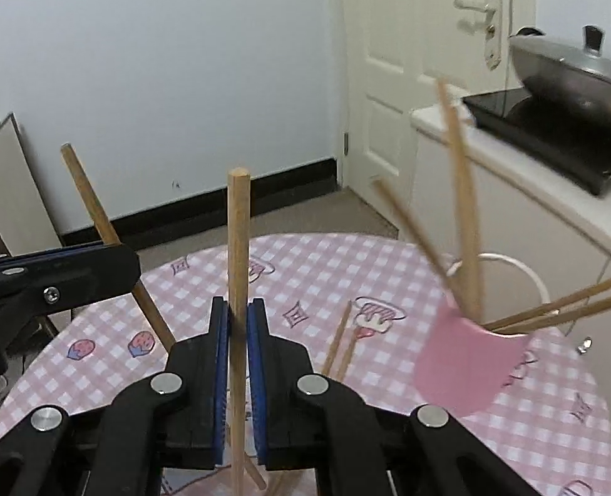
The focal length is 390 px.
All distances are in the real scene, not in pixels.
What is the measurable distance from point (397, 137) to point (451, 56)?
0.45 meters

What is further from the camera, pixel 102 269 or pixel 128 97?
pixel 128 97

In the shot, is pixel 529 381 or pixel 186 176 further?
pixel 186 176

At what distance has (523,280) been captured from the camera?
0.26m

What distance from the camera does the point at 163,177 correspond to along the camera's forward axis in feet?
5.18

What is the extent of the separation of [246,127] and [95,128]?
650 millimetres

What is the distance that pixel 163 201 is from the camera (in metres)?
1.64

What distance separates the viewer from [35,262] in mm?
98

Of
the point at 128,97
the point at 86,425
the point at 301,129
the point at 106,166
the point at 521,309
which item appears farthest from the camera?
the point at 301,129

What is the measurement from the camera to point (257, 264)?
0.44 metres

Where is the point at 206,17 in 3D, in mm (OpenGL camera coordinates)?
(-355, 892, -1275)

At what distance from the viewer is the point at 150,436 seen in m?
0.06

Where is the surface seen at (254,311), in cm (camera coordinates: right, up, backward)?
(-1.5, -1.9, -11.5)

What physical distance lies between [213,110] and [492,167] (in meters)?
1.29

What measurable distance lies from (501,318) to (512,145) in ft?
1.14

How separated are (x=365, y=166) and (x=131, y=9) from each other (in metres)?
1.19

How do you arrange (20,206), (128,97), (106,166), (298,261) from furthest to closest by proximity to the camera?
(106,166) → (128,97) → (20,206) → (298,261)

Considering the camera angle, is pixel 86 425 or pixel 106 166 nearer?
pixel 86 425

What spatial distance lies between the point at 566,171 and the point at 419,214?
292 mm

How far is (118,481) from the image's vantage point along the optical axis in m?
0.05

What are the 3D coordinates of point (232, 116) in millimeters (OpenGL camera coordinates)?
(-302, 564, -1567)

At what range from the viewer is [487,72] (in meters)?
0.93

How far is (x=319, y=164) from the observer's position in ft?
6.21
